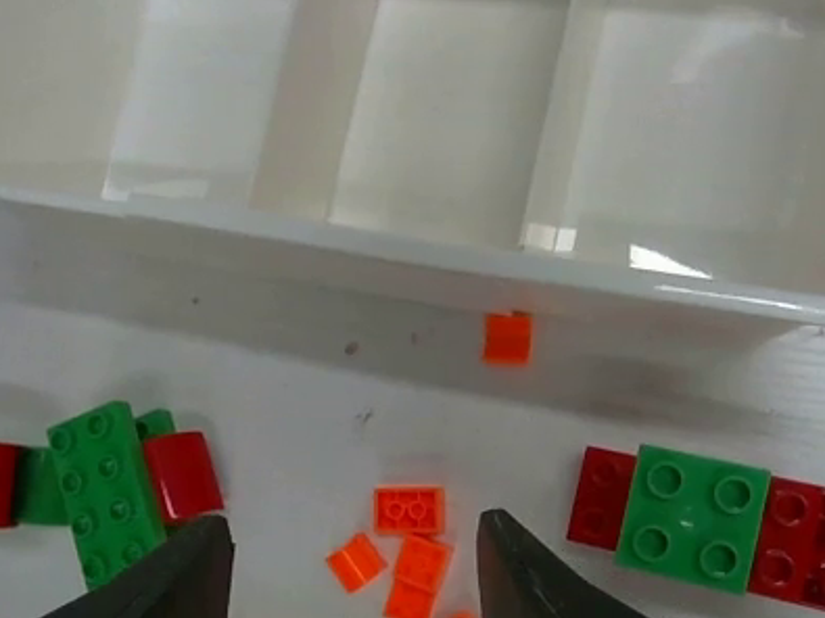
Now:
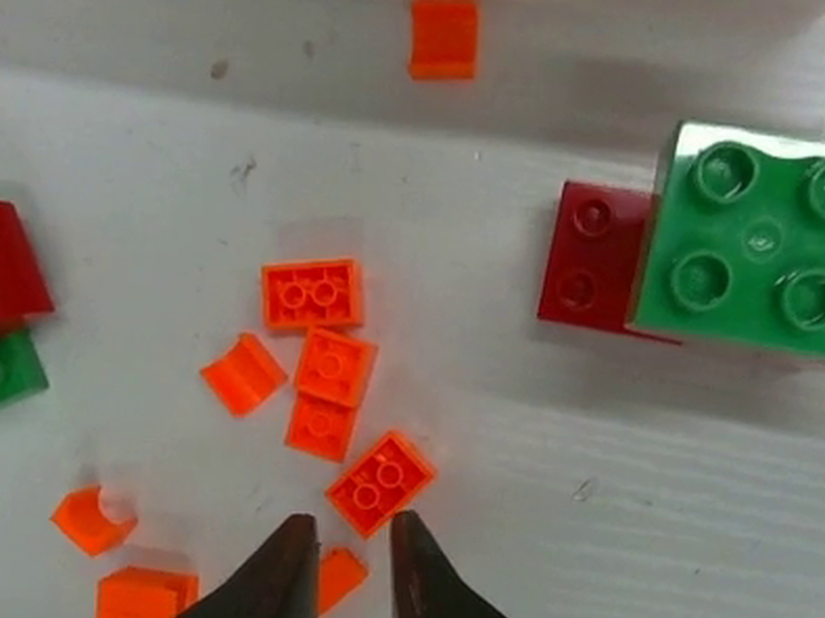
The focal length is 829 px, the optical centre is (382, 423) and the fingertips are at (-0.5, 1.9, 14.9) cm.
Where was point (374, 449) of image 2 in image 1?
out of view
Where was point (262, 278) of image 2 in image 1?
[373, 495]
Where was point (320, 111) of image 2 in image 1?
[420, 380]
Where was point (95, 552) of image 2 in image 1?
out of view
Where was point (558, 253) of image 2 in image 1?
[581, 496]
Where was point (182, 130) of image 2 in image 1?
[323, 387]
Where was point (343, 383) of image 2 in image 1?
[428, 574]
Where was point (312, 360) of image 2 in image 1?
[406, 557]
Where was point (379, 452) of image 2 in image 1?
out of view
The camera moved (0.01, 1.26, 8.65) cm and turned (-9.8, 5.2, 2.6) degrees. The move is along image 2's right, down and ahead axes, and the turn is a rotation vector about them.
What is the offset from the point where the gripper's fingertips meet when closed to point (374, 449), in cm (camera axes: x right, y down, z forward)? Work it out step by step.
In image 1: out of view, so can't triangulate
Depth by eye ≈ 20.8 cm
Right of the camera = (x − centre x) × depth / focal length = (374 − 382) × 20.8 / 829 = -0.2 cm
Down from the camera = (y − centre y) × depth / focal length = (449 − 423) × 20.8 / 829 = 0.7 cm
From the fingertips = (right, down, depth) − fingertips = (-0.2, 0.7, 20.8) − (-0.5, 1.9, 14.9) = (0.3, -1.2, 5.9) cm
Would closing now pinch that exact spot? no
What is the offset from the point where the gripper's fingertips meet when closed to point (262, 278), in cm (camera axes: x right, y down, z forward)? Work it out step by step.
In image 1: (373, 495)
Lens distortion: small
Corrected for the turn = (373, 495) rotated by (9.8, -5.2, -2.6) degrees = (297, 355)
Shift in y = 355 − 278 = 77 px
Pixels from centre = 355 − 423 = -68 px
Depth = (focal length × move down − pixels from centre × move ahead) / shift = (829 × 1.26 − (-68) × 8.65) / 77 = (1044.54 − (-588.2)) / 77 = 1632.74 / 77 = 21.2 cm
Right of the camera = (x − centre x) × depth / focal length = (262 − 382) × 21.2 / 829 = -3.1 cm
Down from the camera = (y − centre y) × depth / focal length = (278 − 423) × 21.2 / 829 = -3.7 cm
From the fingertips = (right, down, depth) − fingertips = (-3.1, -3.7, 21.2) − (-0.5, 1.9, 14.9) = (-2.6, -5.6, 6.3) cm
Would closing now pinch that exact spot? no
